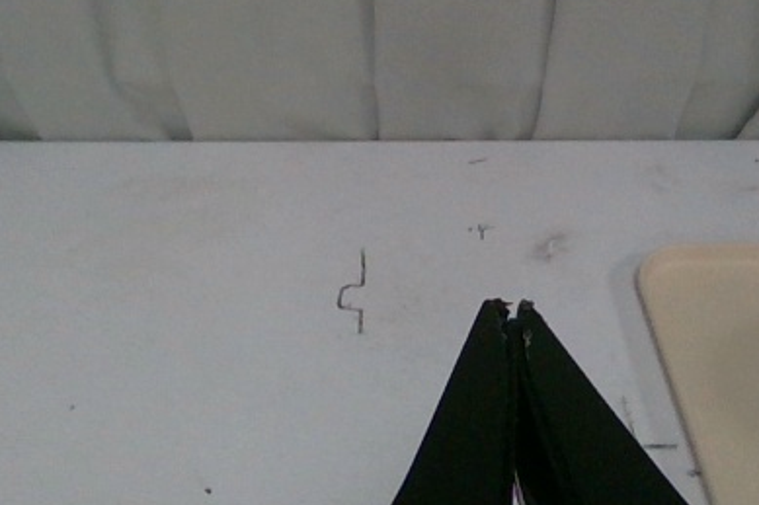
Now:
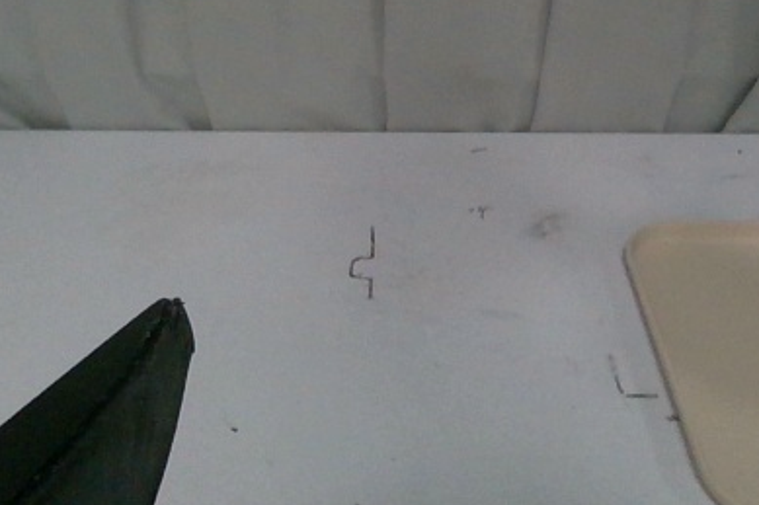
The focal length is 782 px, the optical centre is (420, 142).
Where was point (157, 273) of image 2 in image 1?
[129, 305]
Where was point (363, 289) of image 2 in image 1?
[353, 322]
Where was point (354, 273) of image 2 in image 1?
[343, 304]
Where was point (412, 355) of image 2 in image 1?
[406, 400]
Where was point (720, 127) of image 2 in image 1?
[736, 134]
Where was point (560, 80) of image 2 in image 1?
[566, 87]
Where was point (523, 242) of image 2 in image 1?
[527, 266]
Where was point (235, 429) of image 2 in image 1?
[209, 491]
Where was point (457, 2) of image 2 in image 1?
[454, 5]
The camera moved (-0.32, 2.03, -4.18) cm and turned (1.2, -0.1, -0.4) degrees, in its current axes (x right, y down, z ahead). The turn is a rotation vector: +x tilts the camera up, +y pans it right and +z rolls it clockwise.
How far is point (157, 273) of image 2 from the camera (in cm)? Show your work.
Match in image 1: (129, 305)
Lens distortion: small
With the camera's turn undone = (129, 305) rotated by (-1.2, 0.1, 0.4) degrees = (128, 320)
Disparity in y = 320 - 273 = 47 px
Pixels from centre = 320 - 142 = 178 px
Depth = (focal length × move down - pixels from centre × move ahead) / disparity = (782 × 2.03 - 178 × (-4.18)) / 47 = (1587.46 - (-744.04)) / 47 = 2331.5 / 47 = 49.6 cm
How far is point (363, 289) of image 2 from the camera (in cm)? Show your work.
Match in image 1: (353, 322)
Lens distortion: small
With the camera's turn undone = (353, 322) rotated by (-1.2, 0.1, 0.4) degrees = (353, 339)
Disparity in y = 339 - 289 = 50 px
Pixels from centre = 339 - 142 = 197 px
Depth = (focal length × move down - pixels from centre × move ahead) / disparity = (782 × 2.03 - 197 × (-4.18)) / 50 = (1587.46 - (-823.46)) / 50 = 2410.92 / 50 = 48.2 cm
